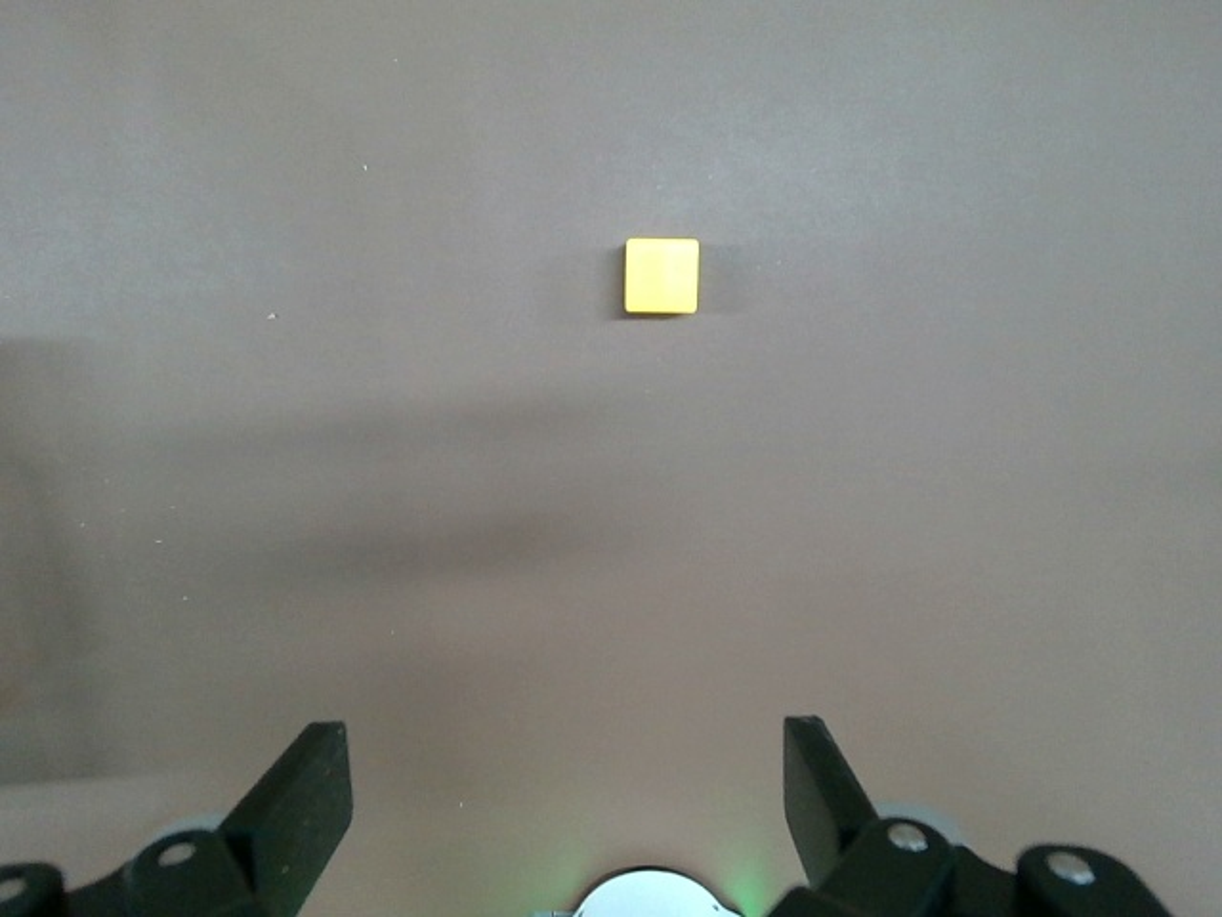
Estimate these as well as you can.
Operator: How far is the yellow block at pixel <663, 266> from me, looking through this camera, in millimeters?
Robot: 515 mm
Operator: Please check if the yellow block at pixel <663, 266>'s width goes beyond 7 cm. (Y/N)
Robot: N
